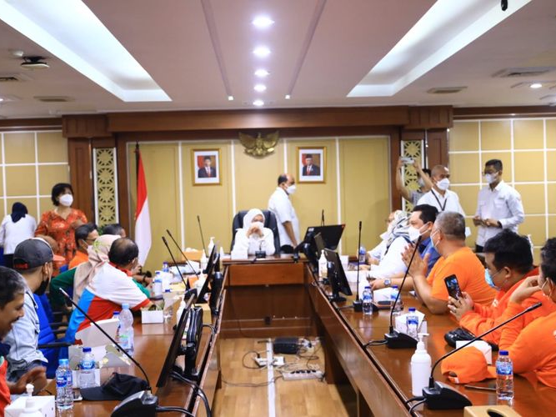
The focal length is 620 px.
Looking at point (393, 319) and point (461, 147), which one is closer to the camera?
point (393, 319)

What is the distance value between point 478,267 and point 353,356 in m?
0.87

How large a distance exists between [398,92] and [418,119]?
125cm

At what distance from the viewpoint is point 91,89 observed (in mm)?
6013

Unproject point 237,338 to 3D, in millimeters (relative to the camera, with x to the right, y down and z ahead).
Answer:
(-400, 1268, 6041)

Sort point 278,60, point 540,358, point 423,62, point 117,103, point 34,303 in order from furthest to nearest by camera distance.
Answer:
1. point 117,103
2. point 423,62
3. point 278,60
4. point 34,303
5. point 540,358

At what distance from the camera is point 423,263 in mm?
3559

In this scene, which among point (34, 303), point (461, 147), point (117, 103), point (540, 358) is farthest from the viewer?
point (461, 147)

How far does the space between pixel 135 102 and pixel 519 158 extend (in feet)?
16.9

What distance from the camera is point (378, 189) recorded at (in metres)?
8.25

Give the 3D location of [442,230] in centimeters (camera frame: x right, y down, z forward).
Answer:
(92, 12, 349)

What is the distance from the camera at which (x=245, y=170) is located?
26.9ft

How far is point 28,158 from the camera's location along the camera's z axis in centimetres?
819

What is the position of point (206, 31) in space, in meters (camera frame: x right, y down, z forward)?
(-0.46, -1.13, 3.94)

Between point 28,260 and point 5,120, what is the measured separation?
5.98 m

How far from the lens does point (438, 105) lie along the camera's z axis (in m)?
7.93

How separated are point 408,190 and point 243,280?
9.68ft

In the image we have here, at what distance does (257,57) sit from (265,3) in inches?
53.7

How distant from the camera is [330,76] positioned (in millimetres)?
5685

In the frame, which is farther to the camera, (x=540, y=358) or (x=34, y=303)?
(x=34, y=303)

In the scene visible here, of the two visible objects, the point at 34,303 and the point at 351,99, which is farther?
the point at 351,99

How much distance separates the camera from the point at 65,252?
22.0 feet

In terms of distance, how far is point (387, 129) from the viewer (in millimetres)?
8143
